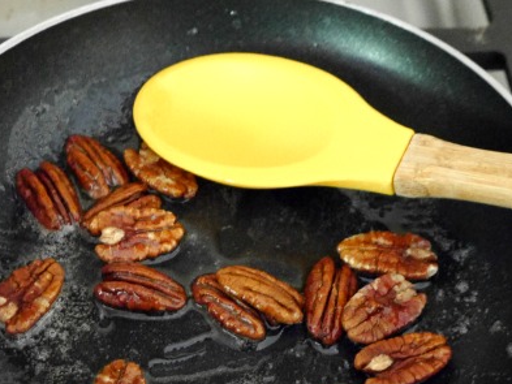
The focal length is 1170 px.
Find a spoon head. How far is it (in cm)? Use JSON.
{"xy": [269, 124], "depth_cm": 38.5}
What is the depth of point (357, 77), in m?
0.403
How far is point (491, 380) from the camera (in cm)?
34.1
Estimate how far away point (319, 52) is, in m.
0.408
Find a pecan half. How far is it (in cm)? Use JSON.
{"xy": [390, 254], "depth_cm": 36.8}
